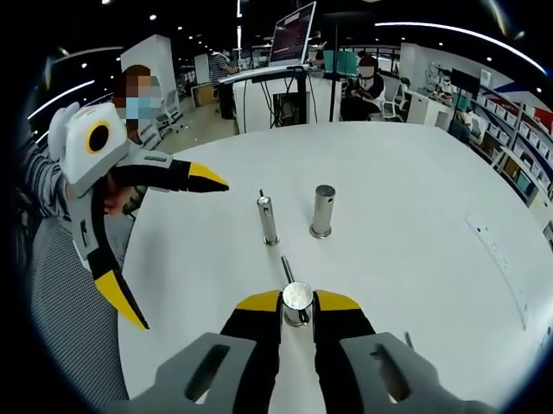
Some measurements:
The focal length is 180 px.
> What's the depth of the spot at (405, 121) in this frame (centimeters)? Digits only.
255.1
> What's the depth to the spot at (265, 288) (centimeters)? Digits only.
17.2
> How far is the spot at (400, 153) from where the picture was taken (centimeters)? Digits only.
36.9
> Now find how far the spot at (371, 237) is from the spot at (265, 288). (in centimeters) Digits only.
13.9
> Pick the farther one: the spot at (371, 237) or the spot at (194, 132).
spot at (194, 132)
> How far is the spot at (400, 153) to the spot at (405, 121) (centimeters)? Digits only.
325.4
